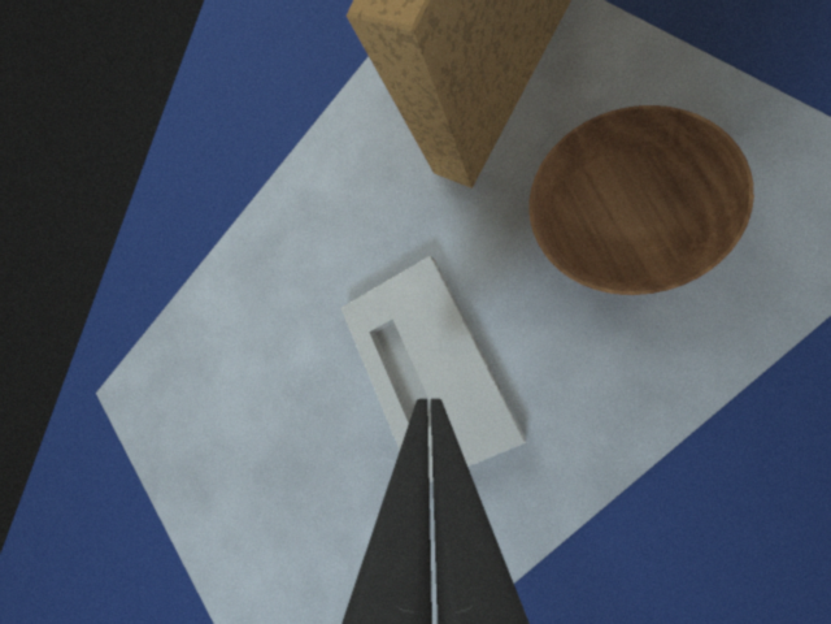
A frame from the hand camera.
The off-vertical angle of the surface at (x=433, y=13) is 0 deg.
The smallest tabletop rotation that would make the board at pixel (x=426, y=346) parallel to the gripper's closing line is 65 deg.
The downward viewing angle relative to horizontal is 70 deg.
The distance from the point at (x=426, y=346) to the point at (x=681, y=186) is 121 mm.
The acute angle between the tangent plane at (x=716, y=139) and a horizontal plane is 77 deg.
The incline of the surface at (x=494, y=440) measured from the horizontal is 0 deg.
